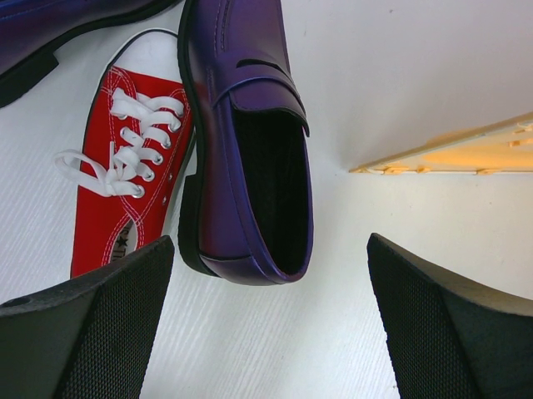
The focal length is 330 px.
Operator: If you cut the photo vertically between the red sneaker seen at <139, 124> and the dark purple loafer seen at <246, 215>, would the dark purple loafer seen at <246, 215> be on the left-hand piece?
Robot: no
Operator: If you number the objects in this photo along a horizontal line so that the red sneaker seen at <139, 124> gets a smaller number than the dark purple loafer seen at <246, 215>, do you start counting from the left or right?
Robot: left
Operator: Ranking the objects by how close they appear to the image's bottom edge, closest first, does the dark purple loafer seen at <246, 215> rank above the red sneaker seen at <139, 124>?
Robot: yes
